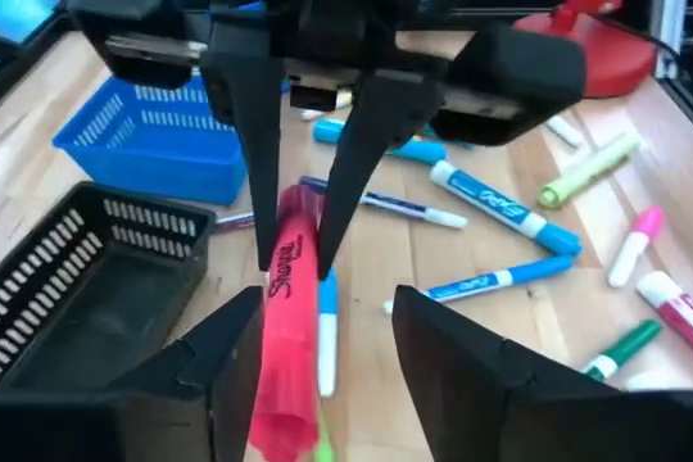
### If the arm on the image's left takes whichever of the two is further left, which does it take, the light blue marker at <422, 152> or the green marker at <614, 358>?
the light blue marker

### If the items were numbered upward starting from the bottom of the picture, which of the light blue marker at <422, 152> or the green marker at <614, 358> gets the smaller number?
the green marker

### When the light blue marker at <422, 152> is pulled away from the pink marker at <647, 226>, which side of the light blue marker at <422, 152> goes first, right or left?
left

### If y counts upward from the bottom of the image, does max(y of the pink marker at <647, 226>, y of the green marker at <614, 358>) equal the y of the pink marker at <647, 226>?
yes

### The green marker at <614, 358> sits toward which compass direction, east or west, if this photo was taken with the camera level and looking south?
west

